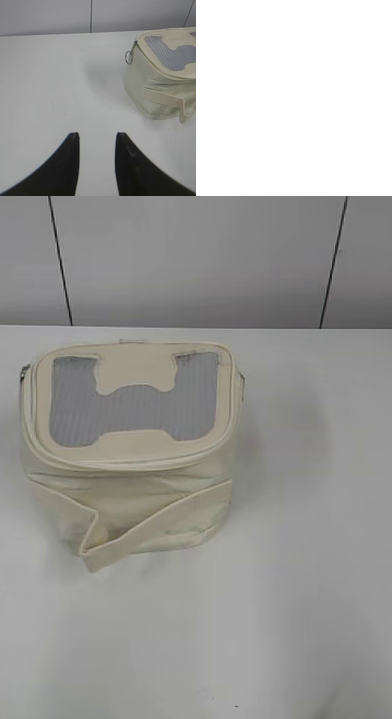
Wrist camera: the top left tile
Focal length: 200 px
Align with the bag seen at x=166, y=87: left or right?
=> right
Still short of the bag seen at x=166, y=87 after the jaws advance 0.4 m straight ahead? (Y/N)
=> N
